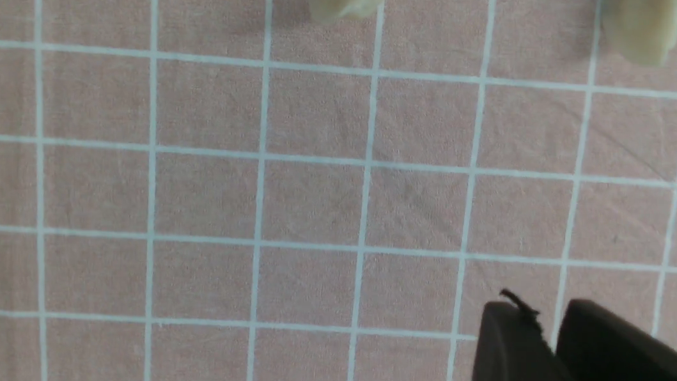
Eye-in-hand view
Q: Under 39 cm from the camera, point (38, 121)? (Y/N)
A: Y
Q: From this vantage point, how far off is point (653, 272)? Reply in plain English.
A: Roughly 29.4 cm from the viewpoint.
Q: How far into the scene is point (387, 264), counting from the camera? Reply in plain English.
A: Maybe 27.9 cm.
Q: How far is point (103, 206) from me, looking through this camera? Reply in plain English.
A: That's 26.2 cm.
Q: Is the camera more than 14 cm away from point (640, 118)? (Y/N)
A: Y
Q: Depth estimate for point (624, 181), please. Reply in plain English.
A: About 28.4 cm from the camera.
Q: Point (575, 225) — depth? Reply in plain English.
A: The depth is 28.5 cm.
